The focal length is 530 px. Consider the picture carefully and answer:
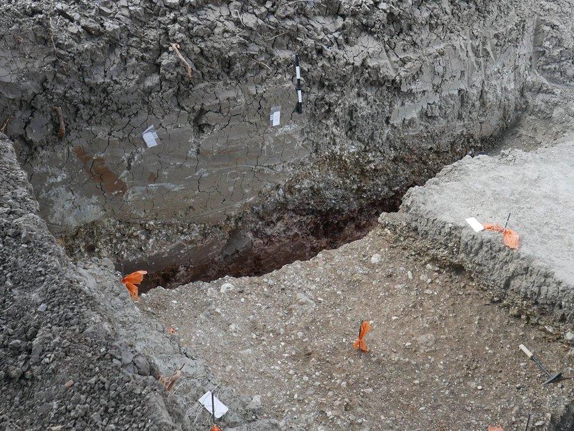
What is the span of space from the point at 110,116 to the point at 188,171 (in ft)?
2.61

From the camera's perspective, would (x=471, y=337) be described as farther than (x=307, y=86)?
No

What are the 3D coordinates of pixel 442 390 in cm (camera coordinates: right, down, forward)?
(99, 111, 338)

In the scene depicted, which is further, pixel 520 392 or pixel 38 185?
pixel 38 185

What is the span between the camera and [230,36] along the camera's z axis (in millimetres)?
4464

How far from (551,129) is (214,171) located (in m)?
3.87

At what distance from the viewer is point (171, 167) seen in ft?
15.2

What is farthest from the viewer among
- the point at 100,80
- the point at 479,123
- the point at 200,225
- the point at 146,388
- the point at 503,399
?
the point at 479,123

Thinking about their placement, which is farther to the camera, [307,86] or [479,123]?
[479,123]

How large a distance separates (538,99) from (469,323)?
3.72 metres

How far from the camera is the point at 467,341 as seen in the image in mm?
3604

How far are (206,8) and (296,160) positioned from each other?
1581mm

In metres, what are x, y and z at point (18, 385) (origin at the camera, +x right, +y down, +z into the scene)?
(-1.04, 0.66, 2.06)

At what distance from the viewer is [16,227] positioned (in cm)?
251

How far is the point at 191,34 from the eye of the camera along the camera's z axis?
171 inches

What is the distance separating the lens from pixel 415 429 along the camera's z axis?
3175mm

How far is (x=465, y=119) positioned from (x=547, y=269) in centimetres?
288

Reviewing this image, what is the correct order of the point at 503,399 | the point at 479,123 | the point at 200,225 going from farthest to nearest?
the point at 479,123
the point at 200,225
the point at 503,399

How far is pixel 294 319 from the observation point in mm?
3873

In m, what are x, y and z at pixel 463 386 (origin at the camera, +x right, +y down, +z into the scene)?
(1.13, 1.09, 3.40)

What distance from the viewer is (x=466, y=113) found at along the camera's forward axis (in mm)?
5933

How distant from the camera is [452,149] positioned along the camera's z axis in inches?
237

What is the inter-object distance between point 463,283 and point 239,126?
231 centimetres
